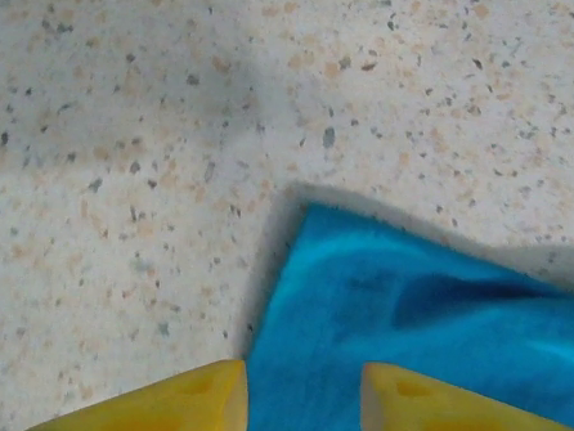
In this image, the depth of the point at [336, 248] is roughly 136 mm.
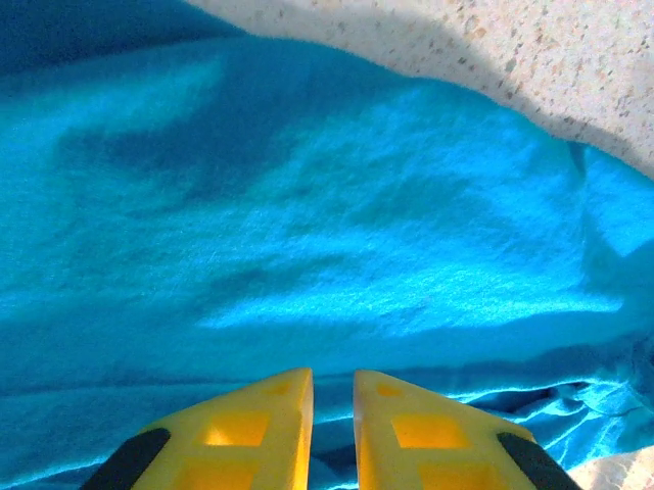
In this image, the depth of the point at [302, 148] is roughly 91 mm.
